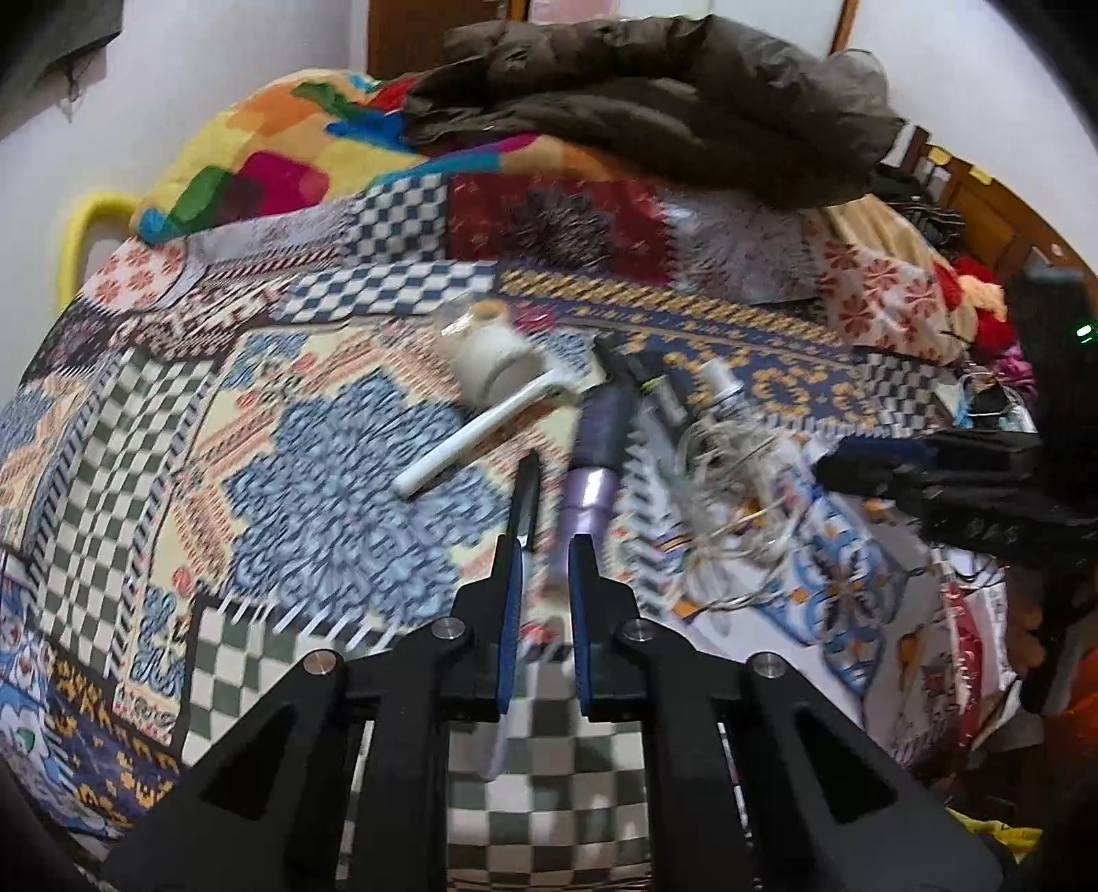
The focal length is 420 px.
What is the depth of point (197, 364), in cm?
19.9
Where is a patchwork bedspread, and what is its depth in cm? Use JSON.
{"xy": [207, 435], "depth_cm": 17.0}
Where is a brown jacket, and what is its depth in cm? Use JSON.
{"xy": [711, 100], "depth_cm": 24.9}
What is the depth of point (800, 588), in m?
0.159
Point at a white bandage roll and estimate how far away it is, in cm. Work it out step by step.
Pixel: (493, 364)
Endpoints: (459, 384), (526, 339)
Size in pixels = sqrt((526 - 459)^2 + (384 - 339)^2) = 81 px
True size ≈ 3.5 cm
Distance from the camera = focal length * true size / size in pixels = 420 * 3.5 / 81 = 18.1 cm
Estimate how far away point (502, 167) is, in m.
0.301
